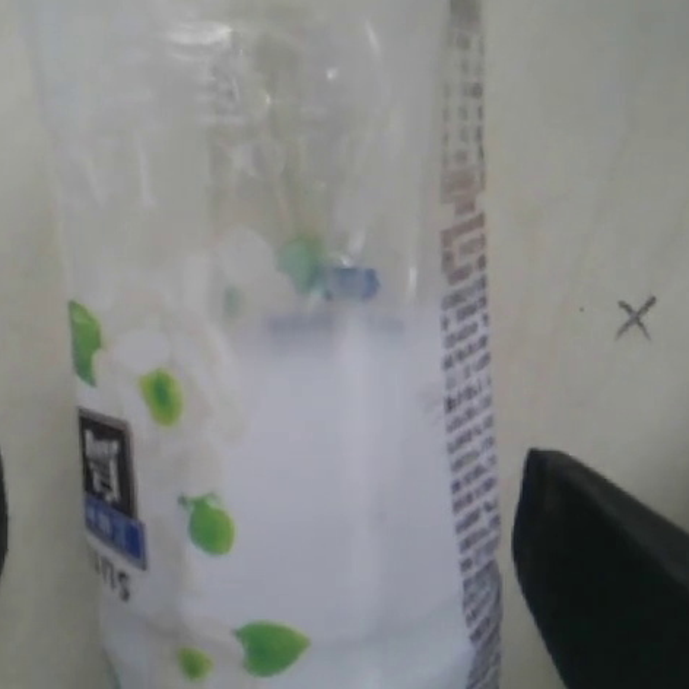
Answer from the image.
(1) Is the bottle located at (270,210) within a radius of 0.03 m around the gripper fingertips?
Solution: No.
